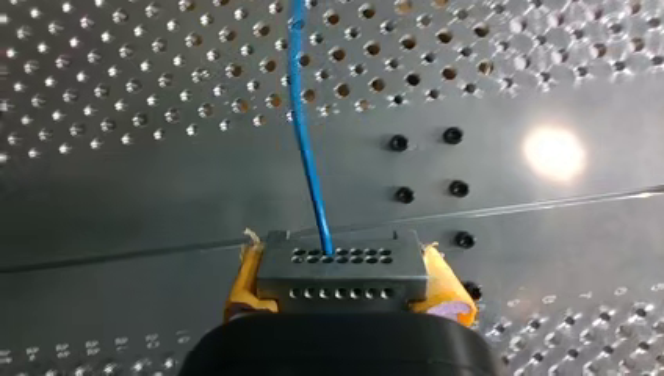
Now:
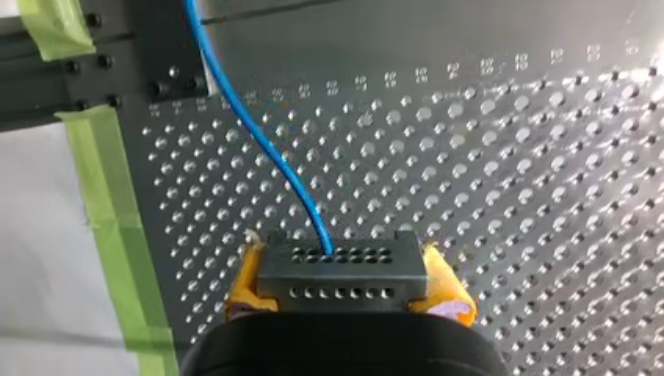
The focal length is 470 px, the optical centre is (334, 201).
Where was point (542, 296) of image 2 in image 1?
out of view
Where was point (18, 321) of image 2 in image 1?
out of view
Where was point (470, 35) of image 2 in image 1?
[40, 325]
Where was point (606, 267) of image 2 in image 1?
out of view
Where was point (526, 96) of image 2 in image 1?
out of view
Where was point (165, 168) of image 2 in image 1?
out of view
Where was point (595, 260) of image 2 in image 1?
out of view
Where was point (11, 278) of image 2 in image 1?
out of view
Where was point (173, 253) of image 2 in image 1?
out of view
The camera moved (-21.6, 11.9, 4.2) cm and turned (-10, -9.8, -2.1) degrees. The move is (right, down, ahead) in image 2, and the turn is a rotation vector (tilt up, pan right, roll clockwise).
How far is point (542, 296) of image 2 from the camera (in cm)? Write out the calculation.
Match in image 1: out of view, so can't triangulate
Depth by eye ≈ 32.6 cm
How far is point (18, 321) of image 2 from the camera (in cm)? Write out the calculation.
Match in image 1: out of view, so can't triangulate
Depth by eye ≈ 46.0 cm
